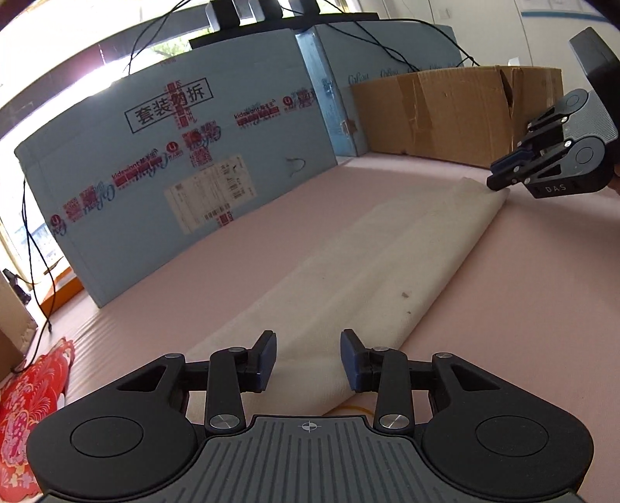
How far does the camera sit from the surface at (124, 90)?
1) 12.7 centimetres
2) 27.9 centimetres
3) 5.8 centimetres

2

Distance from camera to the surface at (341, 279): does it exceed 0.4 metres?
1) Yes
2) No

2

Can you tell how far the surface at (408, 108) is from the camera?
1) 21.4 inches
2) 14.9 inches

2

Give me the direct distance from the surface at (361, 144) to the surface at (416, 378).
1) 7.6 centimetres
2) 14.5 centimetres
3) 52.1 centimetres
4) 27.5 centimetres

3

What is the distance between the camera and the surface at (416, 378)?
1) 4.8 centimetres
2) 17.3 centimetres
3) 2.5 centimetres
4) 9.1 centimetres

4

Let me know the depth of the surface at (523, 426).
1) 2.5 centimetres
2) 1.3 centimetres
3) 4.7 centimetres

3

